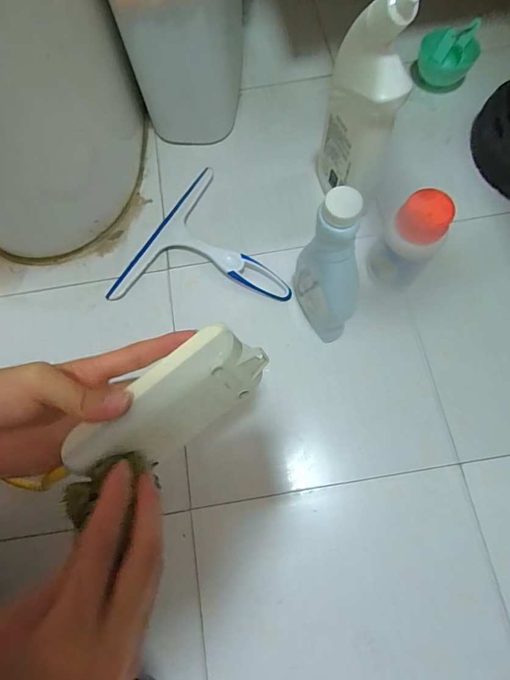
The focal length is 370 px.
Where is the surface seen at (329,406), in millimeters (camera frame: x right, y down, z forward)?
(87, 78, 434)

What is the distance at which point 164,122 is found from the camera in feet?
1.76

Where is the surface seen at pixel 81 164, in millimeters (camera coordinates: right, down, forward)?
(-257, -259, 548)

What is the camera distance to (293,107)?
59.0 cm

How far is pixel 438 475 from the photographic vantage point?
408 mm

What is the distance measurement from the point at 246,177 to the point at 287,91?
186mm

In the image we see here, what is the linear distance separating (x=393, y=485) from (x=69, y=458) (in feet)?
1.08

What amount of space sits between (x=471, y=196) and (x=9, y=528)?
29.03 inches

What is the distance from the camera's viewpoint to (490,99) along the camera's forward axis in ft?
1.78

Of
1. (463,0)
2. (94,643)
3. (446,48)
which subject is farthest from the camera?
(463,0)

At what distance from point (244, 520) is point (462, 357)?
0.32 metres

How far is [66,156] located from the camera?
52.8 centimetres

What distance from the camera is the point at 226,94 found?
50.7 centimetres

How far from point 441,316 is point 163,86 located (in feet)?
1.52

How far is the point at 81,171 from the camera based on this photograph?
0.55 metres

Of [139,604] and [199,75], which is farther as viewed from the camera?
[199,75]

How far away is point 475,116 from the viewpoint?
1.813 ft

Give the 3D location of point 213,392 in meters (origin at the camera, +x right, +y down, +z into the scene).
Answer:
(-0.028, 0.035, 0.246)

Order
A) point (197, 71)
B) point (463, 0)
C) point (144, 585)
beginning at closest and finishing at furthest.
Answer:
point (144, 585) → point (197, 71) → point (463, 0)

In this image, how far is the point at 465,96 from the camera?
57.0 cm

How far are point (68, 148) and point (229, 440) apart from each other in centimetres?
46.5

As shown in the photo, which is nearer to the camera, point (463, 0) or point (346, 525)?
point (346, 525)

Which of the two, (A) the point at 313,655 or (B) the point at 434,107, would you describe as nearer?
(A) the point at 313,655
